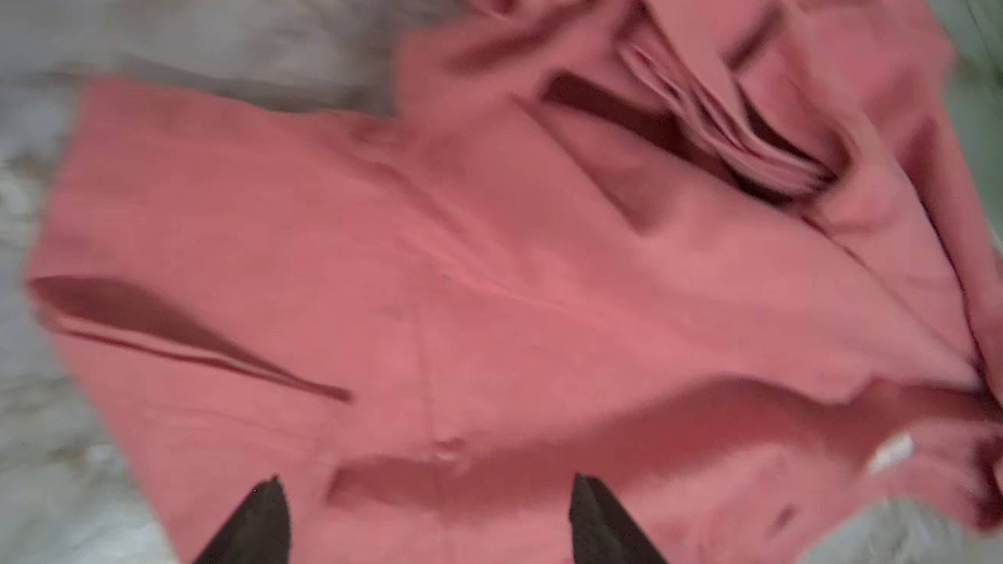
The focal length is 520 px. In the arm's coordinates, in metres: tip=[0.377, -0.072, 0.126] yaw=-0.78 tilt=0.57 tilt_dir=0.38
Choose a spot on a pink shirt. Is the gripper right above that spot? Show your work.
Pink shirt: at (501, 292)
Where the gripper would land: (353, 366)
Error right in the picture ~ 0.061 m
Error up in the picture ~ 0.027 m
Picture right, in the arm's axes = (cos(yaw), sin(yaw)) = (cos(-0.78), sin(-0.78)) = (0.711, -0.703)
Picture up, in the arm's axes = (-sin(yaw), cos(yaw)) = (0.703, 0.711)
Move = error right * picture right + error up * picture up = 0.061 * (0.711, -0.703) + 0.027 * (0.703, 0.711) = (0.062, -0.024) m
Target = tip + move = (0.377, -0.072) + (0.062, -0.024) = (0.439, -0.096) m
Distance to move = sqrt(0.062**2 + (-0.024)**2) = 0.066 m
Lined up (within 0.02 m)? 0.066 >= 0.02, so no
